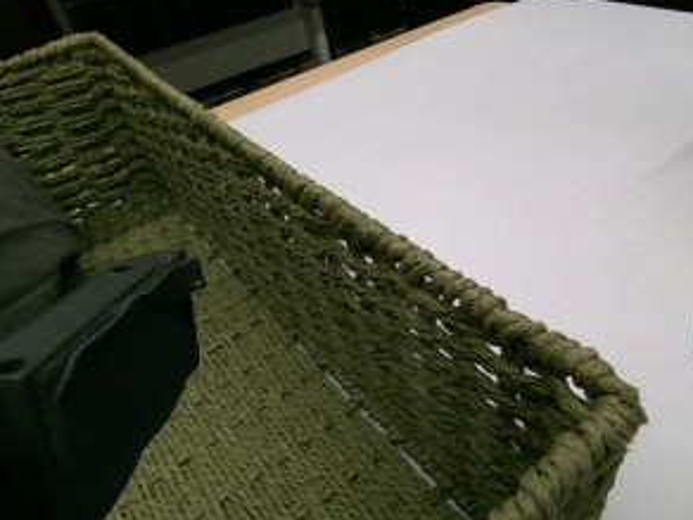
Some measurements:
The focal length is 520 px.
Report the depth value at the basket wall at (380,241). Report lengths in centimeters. 13.2 centimeters
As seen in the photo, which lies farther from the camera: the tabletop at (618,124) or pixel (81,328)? the tabletop at (618,124)
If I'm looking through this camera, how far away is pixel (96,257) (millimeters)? 360 millimeters
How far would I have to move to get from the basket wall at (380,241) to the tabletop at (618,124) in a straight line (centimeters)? 33.5 centimeters
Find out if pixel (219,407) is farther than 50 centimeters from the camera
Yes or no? no
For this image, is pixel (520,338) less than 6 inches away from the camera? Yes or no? yes
